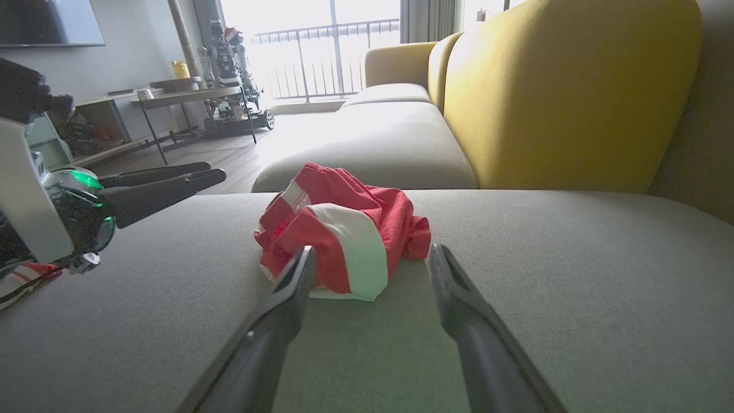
The distance between the lens and the spot at (86, 380) is twenty-one centimetres.
Comparing the spot at (224, 38) with the spot at (351, 322), the object at greater depth is the spot at (224, 38).
The distance between the lens and the spot at (177, 279) is thirty centimetres.
The range from the camera to the spot at (473, 134) is seventy centimetres.
The spot at (473, 134) lies at a distance from the spot at (177, 279) of about sixty-six centimetres.
In this image, the depth of the spot at (501, 207) is roughly thirty-eight centimetres.
The camera sees the spot at (592, 220) at a depth of thirty-four centimetres.
